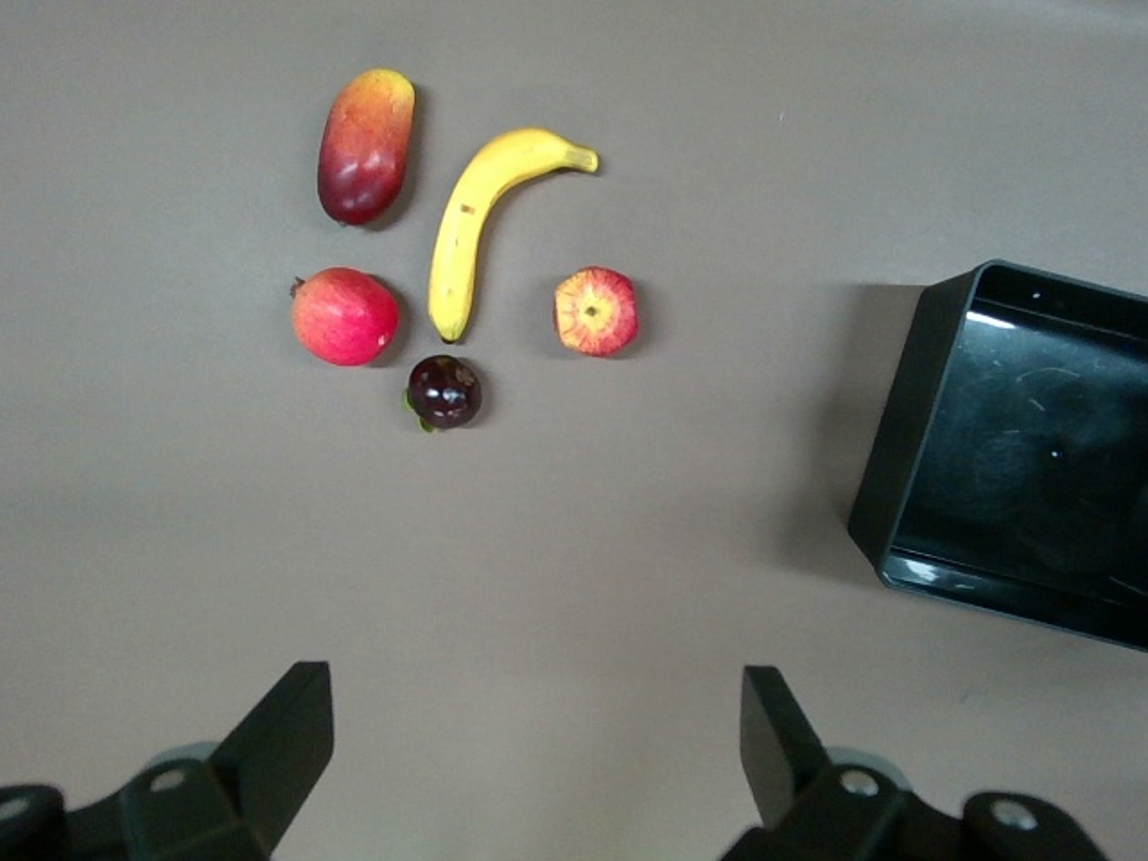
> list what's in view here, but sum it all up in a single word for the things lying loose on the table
fruit
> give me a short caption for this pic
a robot gripper hovers over a gray surface with some colorful fruit and a black bin.
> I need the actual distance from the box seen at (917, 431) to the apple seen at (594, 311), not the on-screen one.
25 cm
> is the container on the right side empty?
yes, looks empty
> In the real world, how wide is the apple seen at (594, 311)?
6 cm
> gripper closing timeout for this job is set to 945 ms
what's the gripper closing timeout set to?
the gripper closing timeout is 945 ms.
